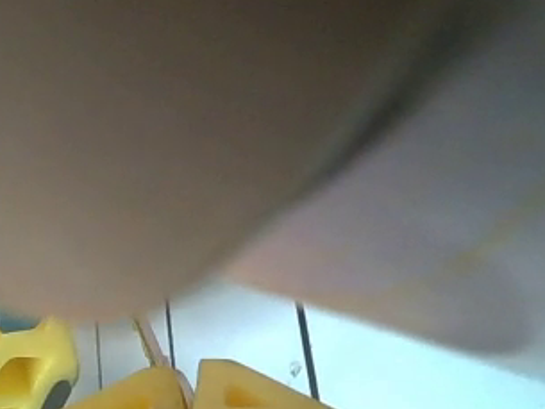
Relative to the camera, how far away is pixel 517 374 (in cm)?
15.3

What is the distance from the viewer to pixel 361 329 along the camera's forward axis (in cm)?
19.4

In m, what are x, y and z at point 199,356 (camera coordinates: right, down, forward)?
(-0.029, 0.058, 0.276)

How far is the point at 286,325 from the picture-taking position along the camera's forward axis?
224mm

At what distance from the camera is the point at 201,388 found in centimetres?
8.3

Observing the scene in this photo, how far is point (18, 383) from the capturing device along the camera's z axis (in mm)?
129

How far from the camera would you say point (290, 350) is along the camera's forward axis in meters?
0.222

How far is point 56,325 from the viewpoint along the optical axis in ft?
0.416

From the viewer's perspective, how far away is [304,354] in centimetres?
21.5

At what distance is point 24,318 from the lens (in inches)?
4.69
